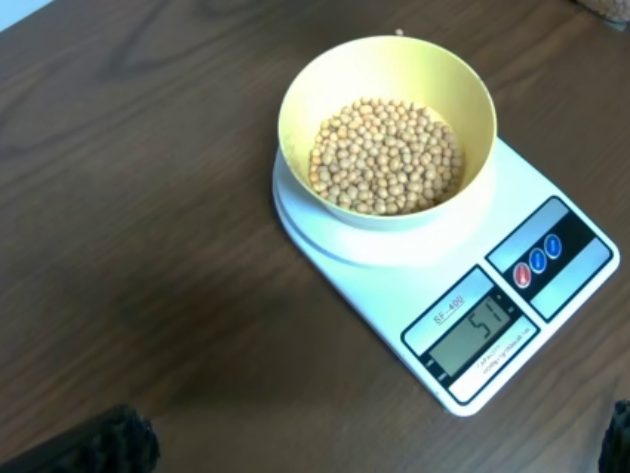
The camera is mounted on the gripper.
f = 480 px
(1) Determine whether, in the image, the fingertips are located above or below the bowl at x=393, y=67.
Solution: below
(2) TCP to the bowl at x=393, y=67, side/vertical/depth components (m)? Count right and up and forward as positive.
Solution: 0.007, 0.053, 0.250
